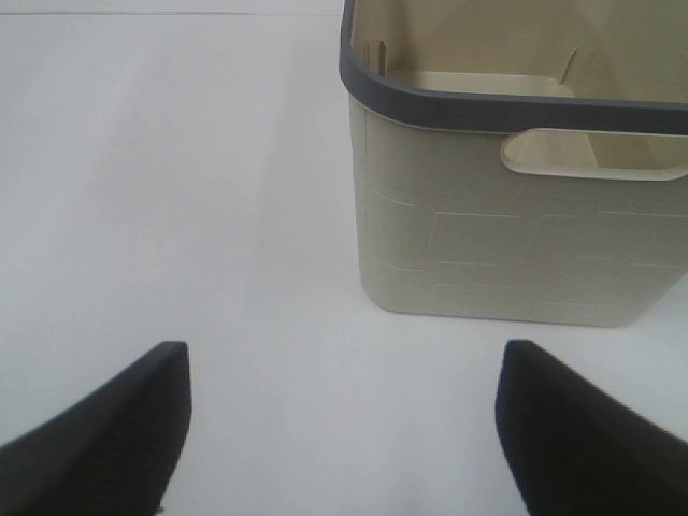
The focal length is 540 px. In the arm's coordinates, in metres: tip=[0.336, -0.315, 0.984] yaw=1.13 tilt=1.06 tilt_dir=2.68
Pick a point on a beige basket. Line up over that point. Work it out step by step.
Beige basket: at (505, 238)
Going straight down, the gripper lands: below the picture
Error right in the picture ≈ 0.104 m
Error up in the picture ≈ 0.148 m
Picture right, in the arm's axes = (cos(yaw), sin(yaw)) = (cos(1.13), sin(1.13)) = (0.427, 0.904)
Picture up, in the arm's axes = (-sin(yaw), cos(yaw)) = (-0.904, 0.427)
Move = error right · picture right + error up · picture up = 0.104 · (0.427, 0.904) + 0.148 · (-0.904, 0.427) = (-0.089, 0.157) m
Target = tip + move = (0.336, -0.315) + (-0.089, 0.157) = (0.247, -0.158) m
Length of the move = √((-0.089)² + 0.157²) = 0.180 m
Lined up before the move (within 0.02 m)? 0.180 ≥ 0.02, so no
